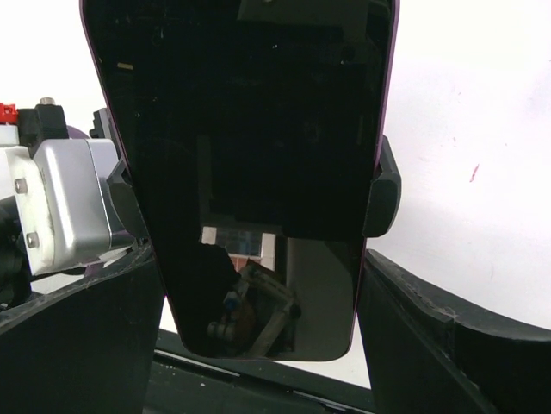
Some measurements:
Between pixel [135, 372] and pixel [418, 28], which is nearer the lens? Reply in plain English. Pixel [135, 372] is in front.
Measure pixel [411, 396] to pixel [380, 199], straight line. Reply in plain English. Around 5.1 centimeters, point to point.
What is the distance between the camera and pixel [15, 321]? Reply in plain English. 6.7 centimeters or so.
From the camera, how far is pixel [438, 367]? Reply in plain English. Close to 7.6 centimeters.
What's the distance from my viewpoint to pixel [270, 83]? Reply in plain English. That's 8.9 centimeters.
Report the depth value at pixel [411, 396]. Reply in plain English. I'd say 8.9 centimeters.
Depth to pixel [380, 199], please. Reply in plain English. I'd say 10.7 centimeters.
